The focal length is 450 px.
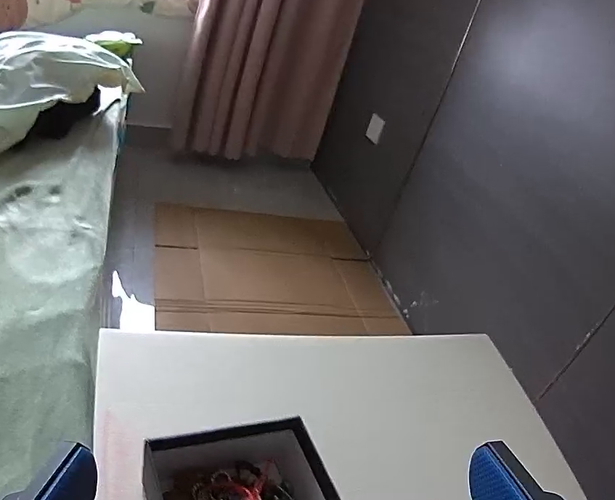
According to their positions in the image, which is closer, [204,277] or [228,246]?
[204,277]

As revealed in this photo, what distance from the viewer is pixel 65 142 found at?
646 mm

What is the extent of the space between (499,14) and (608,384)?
0.89 m

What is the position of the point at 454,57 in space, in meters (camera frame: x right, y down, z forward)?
(0.410, -0.543, 1.119)

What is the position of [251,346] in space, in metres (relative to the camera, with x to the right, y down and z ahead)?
(-0.051, 0.087, 0.397)

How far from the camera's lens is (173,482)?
25.1 cm

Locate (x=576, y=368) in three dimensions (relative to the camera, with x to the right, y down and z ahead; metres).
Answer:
(0.516, 0.205, 0.716)

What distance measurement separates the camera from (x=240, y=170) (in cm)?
178.3

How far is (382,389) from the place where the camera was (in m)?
0.40

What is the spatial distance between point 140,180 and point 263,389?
1321mm

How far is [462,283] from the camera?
3.463ft

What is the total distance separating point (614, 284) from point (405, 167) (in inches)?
30.02

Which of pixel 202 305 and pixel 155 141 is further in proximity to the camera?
pixel 155 141

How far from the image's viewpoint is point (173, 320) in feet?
3.30

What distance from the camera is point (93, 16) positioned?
1352 mm

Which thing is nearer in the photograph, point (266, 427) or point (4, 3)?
point (266, 427)

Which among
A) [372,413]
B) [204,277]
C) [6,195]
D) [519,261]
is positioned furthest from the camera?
[204,277]

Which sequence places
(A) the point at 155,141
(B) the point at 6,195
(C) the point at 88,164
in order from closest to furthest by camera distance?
(B) the point at 6,195 → (C) the point at 88,164 → (A) the point at 155,141

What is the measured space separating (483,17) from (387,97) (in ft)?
1.57

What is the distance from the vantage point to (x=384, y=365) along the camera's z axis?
427 millimetres

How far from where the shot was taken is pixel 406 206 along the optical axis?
51.06 inches

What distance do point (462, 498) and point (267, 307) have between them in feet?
2.81

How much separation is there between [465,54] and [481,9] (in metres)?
0.14
